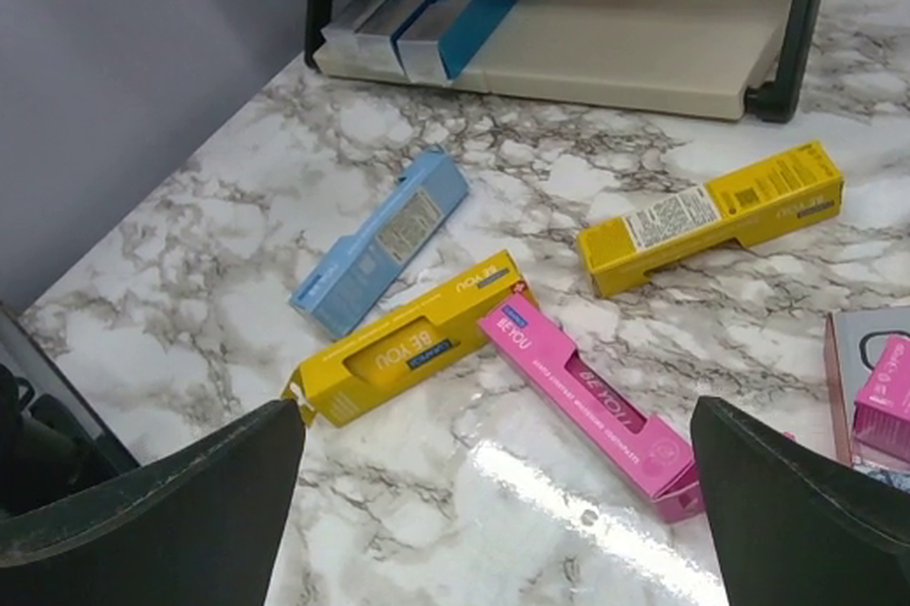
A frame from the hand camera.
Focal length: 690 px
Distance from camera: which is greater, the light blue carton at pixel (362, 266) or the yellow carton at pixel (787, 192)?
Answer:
The light blue carton
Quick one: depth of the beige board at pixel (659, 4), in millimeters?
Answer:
Around 572 mm
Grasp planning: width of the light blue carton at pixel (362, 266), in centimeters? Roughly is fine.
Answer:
Around 4 cm
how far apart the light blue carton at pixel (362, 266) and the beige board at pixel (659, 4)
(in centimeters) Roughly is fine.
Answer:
Around 33 cm
